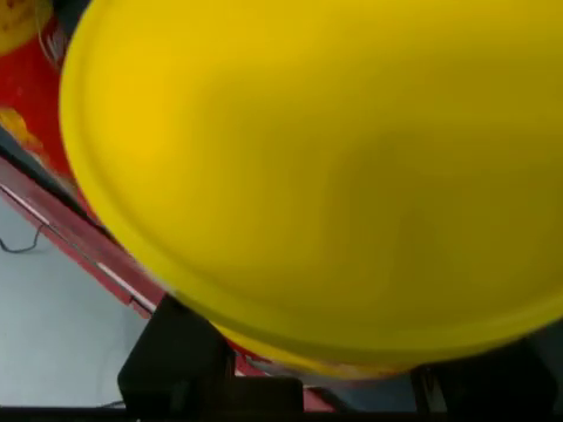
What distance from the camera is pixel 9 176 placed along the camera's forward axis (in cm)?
38.3

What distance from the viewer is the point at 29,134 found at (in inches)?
8.36

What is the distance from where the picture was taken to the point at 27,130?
21.0 centimetres

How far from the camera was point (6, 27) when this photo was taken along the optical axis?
17.5cm

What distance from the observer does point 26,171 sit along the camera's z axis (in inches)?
14.77
